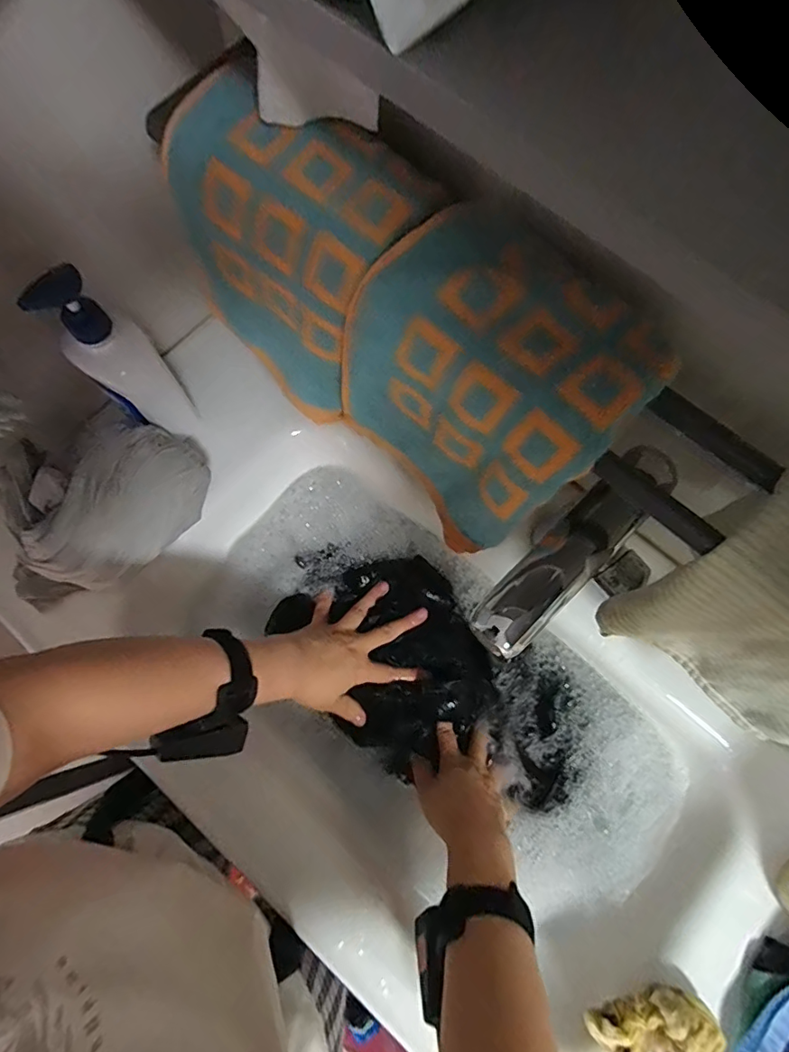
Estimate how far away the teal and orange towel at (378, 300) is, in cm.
34.9
